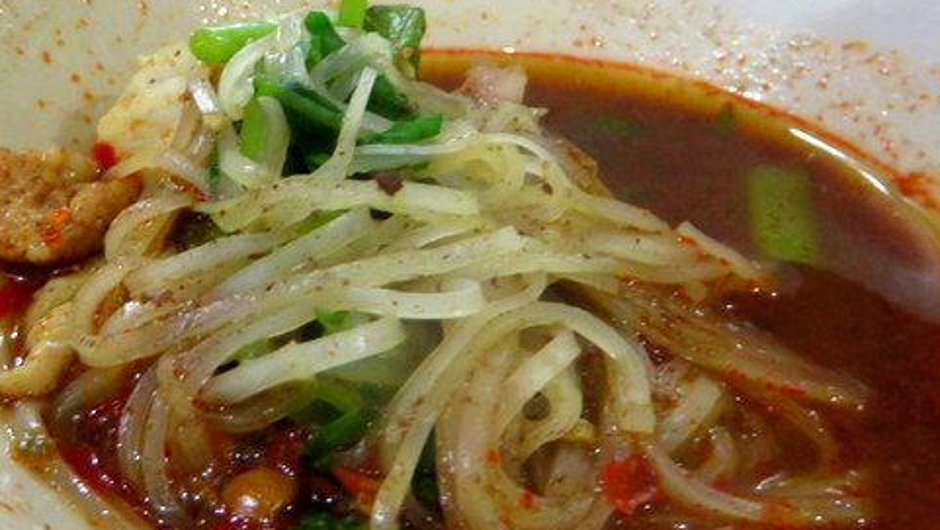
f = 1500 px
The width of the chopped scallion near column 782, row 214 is 0.7 centimeters.
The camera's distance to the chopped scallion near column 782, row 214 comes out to 17.6 centimeters.
